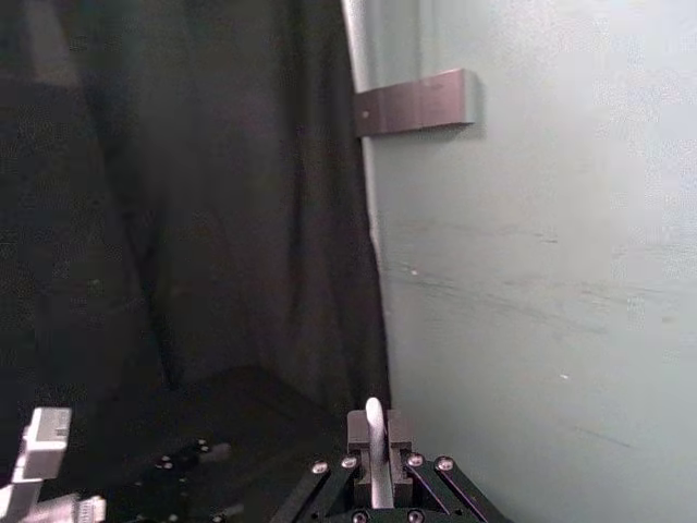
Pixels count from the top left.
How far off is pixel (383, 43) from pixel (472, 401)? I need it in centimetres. 74.9cm
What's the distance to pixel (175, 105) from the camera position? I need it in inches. 30.9in
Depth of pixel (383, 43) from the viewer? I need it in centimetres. 84.1cm
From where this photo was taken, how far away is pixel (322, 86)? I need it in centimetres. 88.3cm
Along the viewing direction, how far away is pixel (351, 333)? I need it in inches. 39.7in
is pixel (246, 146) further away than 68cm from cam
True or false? true
